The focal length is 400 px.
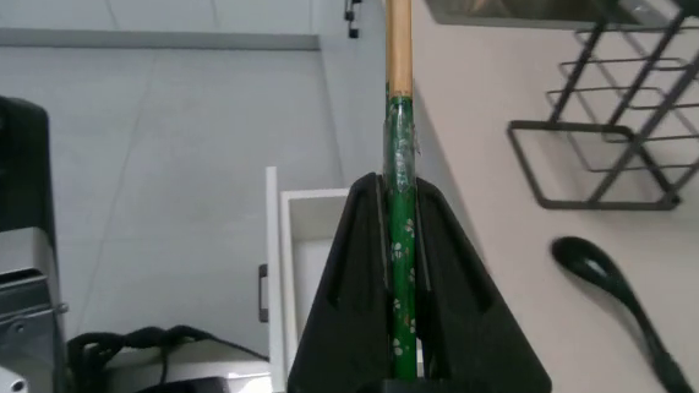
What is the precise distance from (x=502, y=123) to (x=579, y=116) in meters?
0.119

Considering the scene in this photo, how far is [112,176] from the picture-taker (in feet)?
4.518

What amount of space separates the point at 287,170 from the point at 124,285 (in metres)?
0.603

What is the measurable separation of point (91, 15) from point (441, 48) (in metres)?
1.735

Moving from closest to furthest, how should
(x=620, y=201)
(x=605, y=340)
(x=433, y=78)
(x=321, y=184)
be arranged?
(x=605, y=340) → (x=620, y=201) → (x=433, y=78) → (x=321, y=184)

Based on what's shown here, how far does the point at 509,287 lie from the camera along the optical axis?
32.4 centimetres

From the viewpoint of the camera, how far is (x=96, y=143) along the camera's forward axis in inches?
57.53

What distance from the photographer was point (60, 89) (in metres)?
1.624

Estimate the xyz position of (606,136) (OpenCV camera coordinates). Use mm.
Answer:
(312, -73, 474)

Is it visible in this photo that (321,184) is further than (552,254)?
Yes

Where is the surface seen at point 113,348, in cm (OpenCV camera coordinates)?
(-45.0, 29.0, 77.9)

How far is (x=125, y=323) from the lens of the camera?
1.083 m

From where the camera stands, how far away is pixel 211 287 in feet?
3.765

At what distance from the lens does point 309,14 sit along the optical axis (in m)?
1.706

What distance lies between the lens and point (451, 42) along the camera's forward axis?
56.4 centimetres

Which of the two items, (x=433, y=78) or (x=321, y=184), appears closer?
(x=433, y=78)

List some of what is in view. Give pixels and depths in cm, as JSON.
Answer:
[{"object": "chopsticks", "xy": [398, 140], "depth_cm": 11.3}]

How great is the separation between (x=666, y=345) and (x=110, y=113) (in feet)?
5.768
